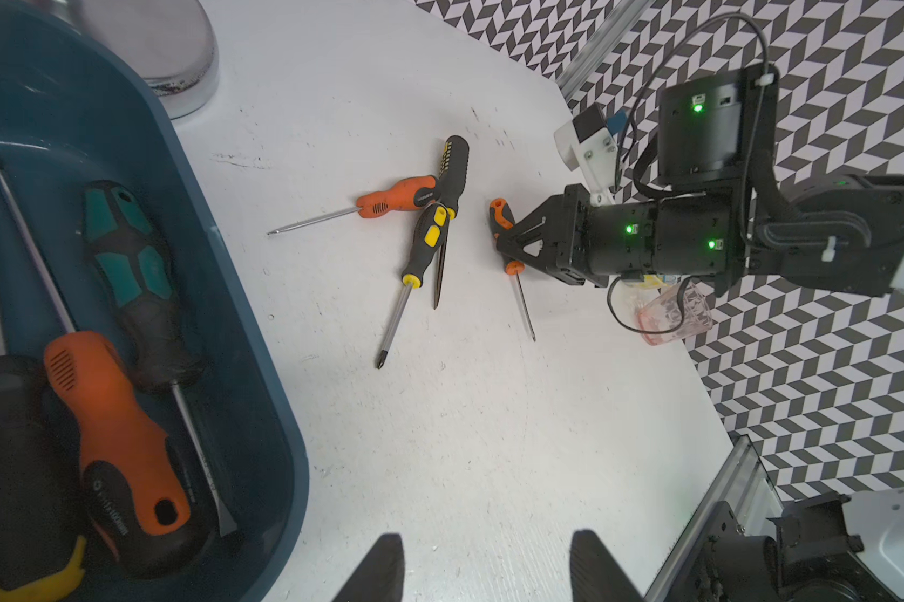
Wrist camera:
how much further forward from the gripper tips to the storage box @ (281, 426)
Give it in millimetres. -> 52
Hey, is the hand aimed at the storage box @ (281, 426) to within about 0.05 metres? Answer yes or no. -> No.
